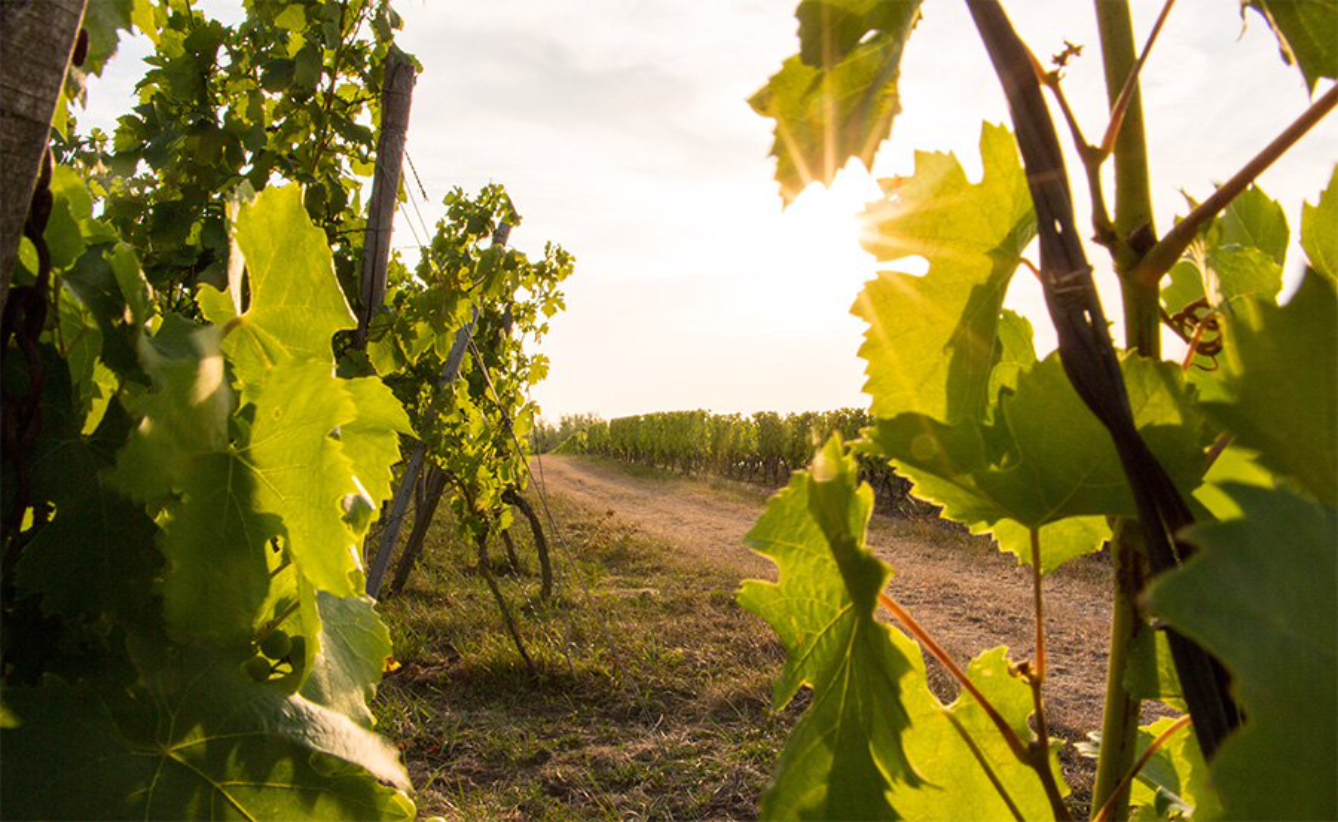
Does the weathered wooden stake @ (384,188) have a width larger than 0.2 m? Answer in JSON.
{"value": false}
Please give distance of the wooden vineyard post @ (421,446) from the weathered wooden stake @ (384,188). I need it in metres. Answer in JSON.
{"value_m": 1.61}
